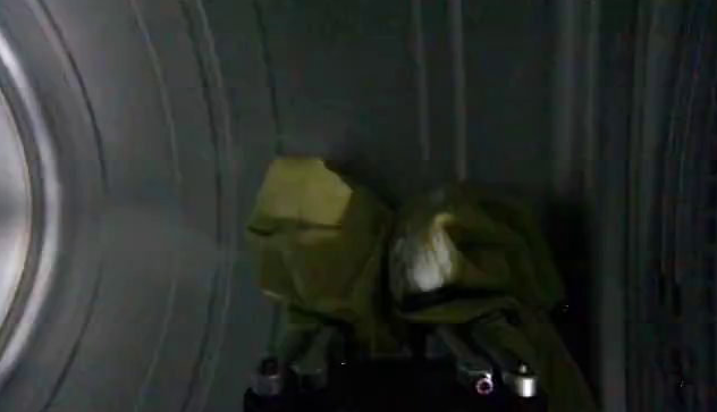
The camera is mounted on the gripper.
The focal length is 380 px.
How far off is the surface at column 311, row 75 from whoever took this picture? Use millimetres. 173 millimeters
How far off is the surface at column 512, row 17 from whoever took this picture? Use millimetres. 163 millimeters
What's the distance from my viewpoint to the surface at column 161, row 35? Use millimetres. 172 millimeters
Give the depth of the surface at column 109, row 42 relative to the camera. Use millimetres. 173 millimeters
